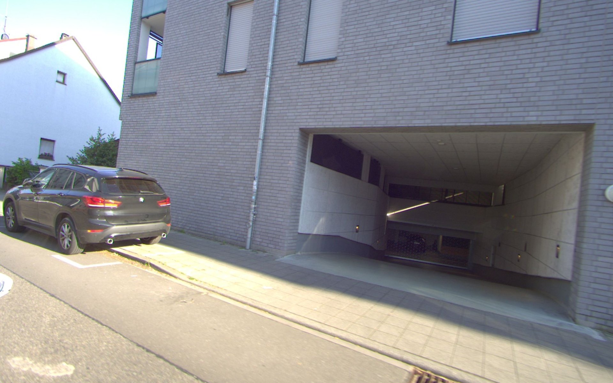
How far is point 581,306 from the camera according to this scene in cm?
479

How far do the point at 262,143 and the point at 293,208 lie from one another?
5.93 feet

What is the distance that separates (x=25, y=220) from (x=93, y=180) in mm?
2473

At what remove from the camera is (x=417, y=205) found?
20249 millimetres

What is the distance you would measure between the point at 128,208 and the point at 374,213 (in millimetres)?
9620

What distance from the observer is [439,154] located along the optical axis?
1055 cm

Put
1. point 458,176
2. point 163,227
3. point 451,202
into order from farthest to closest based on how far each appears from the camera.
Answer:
point 451,202
point 458,176
point 163,227

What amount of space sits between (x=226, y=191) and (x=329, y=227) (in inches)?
125

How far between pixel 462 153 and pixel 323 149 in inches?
182

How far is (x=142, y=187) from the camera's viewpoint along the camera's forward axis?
697cm

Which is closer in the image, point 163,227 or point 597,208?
point 597,208

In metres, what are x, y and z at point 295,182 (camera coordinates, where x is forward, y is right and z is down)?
(7.57, -0.30, -0.41)

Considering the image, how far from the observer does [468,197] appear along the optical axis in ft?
64.5

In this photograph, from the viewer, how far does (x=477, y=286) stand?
7.13m

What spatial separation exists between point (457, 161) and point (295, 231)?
22.9 ft

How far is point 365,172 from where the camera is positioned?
1178 centimetres

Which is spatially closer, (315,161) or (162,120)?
(315,161)

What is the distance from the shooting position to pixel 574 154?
594 cm

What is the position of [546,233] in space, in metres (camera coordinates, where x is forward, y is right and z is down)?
(7.83, 5.94, 0.79)

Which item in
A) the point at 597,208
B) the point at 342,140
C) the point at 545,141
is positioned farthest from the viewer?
the point at 342,140

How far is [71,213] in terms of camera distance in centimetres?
554

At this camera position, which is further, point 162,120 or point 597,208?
point 162,120

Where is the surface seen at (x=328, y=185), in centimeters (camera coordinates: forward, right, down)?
(915, 61, -39)
